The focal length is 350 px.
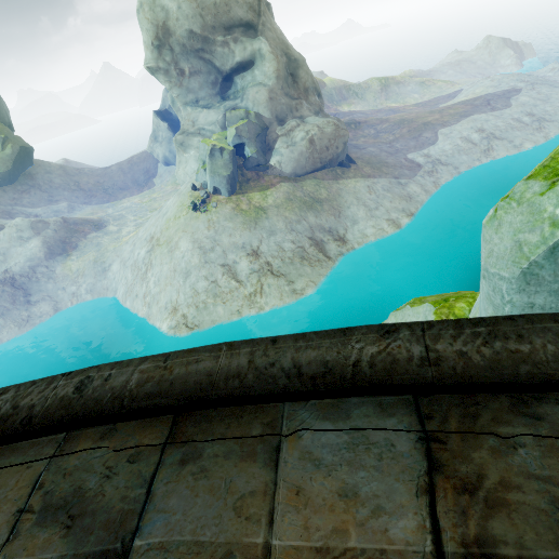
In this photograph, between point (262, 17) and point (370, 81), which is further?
point (370, 81)

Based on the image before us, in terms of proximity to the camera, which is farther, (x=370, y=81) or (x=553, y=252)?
(x=370, y=81)

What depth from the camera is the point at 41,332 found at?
34664 millimetres

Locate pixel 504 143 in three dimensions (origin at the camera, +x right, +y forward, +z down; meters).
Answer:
(25.66, 37.56, -15.52)

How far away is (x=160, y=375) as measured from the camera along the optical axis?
1.48m

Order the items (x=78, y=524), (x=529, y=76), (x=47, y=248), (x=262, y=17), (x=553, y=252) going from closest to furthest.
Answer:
1. (x=78, y=524)
2. (x=553, y=252)
3. (x=262, y=17)
4. (x=47, y=248)
5. (x=529, y=76)

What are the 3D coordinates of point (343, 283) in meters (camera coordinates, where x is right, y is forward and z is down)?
(5.19, 27.49, 0.34)

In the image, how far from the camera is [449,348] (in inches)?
45.5

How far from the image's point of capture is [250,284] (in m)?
27.6

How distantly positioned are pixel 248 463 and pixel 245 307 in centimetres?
2615

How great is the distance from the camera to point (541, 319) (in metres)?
1.14

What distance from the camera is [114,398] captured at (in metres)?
1.45

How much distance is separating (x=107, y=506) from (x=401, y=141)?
46726 millimetres

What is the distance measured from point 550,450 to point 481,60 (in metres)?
95.7

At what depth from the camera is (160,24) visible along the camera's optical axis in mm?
34016

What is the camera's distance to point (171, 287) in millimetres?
29192

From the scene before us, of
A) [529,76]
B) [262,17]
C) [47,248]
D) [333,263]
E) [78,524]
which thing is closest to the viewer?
[78,524]

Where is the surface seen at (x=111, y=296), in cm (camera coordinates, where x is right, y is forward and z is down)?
(-1651, 3568, 171)

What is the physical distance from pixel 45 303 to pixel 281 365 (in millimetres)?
42338

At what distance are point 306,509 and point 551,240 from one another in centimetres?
287

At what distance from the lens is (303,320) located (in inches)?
1026

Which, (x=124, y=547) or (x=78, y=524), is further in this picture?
(x=78, y=524)

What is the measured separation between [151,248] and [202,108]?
1537 cm
